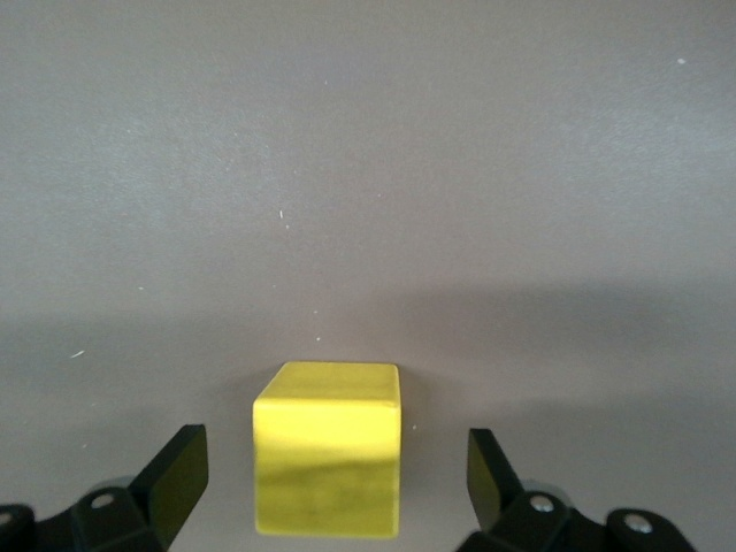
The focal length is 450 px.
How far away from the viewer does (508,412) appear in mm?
194

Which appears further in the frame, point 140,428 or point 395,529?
point 140,428

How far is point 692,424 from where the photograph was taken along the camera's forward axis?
7.53 inches

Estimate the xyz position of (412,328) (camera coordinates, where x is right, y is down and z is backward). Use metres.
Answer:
(0.018, 0.022, -0.192)

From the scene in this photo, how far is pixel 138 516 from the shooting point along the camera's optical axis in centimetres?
10.1

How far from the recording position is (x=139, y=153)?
0.618 feet

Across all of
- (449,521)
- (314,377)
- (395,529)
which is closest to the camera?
(395,529)

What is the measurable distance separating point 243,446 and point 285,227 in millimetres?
100

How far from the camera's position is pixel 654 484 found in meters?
0.194

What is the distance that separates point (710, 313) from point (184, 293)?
225 mm

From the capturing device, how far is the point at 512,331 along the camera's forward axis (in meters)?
0.190

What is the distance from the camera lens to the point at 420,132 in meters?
0.184

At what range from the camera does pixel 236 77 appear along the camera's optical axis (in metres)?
0.184

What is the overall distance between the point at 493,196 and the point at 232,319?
0.123 meters

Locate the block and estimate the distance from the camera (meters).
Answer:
(329,445), 0.147 meters

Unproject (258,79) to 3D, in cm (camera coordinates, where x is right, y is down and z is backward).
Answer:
(-4.7, -8.2, -18.4)

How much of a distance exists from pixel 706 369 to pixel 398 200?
0.494 feet
